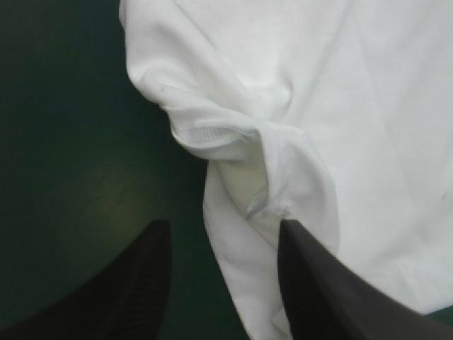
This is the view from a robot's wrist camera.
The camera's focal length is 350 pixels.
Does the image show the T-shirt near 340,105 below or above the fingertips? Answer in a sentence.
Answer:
The T-shirt near 340,105 appears above the fingertips in the image.
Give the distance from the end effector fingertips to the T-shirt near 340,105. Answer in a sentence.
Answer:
From the fingertips, the distance to the T-shirt near 340,105 comes to 115 mm.
